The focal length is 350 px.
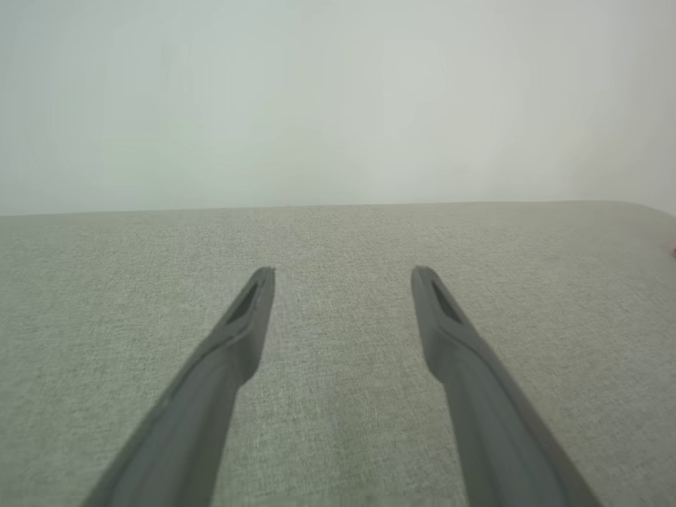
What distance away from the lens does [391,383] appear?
0.572 feet

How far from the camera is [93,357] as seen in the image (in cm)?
16.9

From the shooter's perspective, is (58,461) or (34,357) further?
(34,357)

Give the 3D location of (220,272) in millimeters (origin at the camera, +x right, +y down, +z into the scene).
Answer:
(-83, 13, 242)

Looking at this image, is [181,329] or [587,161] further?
[587,161]

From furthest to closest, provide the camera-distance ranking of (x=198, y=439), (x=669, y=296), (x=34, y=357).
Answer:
(x=669, y=296), (x=34, y=357), (x=198, y=439)

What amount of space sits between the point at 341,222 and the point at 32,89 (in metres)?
0.405

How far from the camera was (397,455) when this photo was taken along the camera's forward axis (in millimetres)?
144

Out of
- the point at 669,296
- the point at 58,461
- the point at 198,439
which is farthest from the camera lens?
the point at 669,296

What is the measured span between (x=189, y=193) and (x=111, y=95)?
0.150 meters

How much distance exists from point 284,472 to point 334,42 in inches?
19.57

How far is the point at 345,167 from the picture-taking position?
55.6cm

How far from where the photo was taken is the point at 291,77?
18.49 inches

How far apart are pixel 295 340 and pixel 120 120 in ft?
1.369

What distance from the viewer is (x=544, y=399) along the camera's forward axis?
176 mm

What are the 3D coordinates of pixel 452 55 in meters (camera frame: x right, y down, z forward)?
(0.171, -0.294, 0.514)

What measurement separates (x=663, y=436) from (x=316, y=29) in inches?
20.46

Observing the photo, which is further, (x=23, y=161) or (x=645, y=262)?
(x=23, y=161)

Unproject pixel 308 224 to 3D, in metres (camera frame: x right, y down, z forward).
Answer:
(-0.029, -0.028, 0.331)

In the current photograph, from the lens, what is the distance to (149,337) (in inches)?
7.23

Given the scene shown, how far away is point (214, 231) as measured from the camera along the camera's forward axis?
0.300m

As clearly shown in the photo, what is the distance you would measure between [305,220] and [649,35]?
2.348 ft

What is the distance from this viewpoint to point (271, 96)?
475 millimetres
